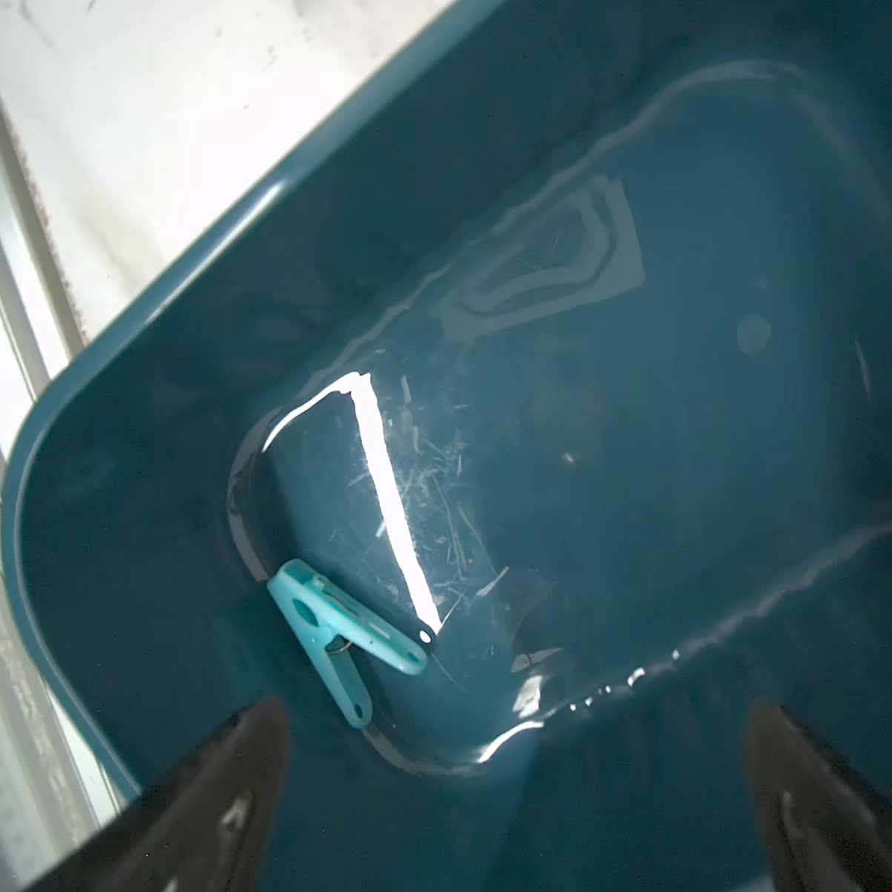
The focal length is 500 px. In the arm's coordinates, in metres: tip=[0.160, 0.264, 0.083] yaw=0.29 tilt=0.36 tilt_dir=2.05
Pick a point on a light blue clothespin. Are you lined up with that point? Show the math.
Light blue clothespin: at (328, 621)
Going straight down, the gripper lands at: (536, 588)
Offset right in the image ≈ -0.066 m
Offset up in the image ≈ -0.009 m
Image right, in the arm's axes = (cos(yaw), sin(yaw)) = (cos(0.29), sin(0.29)) = (0.958, 0.286)
Image up, in the arm's axes = (-sin(yaw), cos(yaw)) = (-0.286, 0.958)
Move = offset right * image right + offset up * image up = -0.066 * (0.958, 0.286) + (-0.009) * (-0.286, 0.958) = (-0.061, -0.027) m
Target = tip + move = (0.160, 0.264) + (-0.061, -0.027) = (0.099, 0.237) m
Length of the move = sqrt((-0.061)^2 + (-0.027)^2) = 0.067 m
Lined up (within 0.02 m)? 0.067 >= 0.02, so no
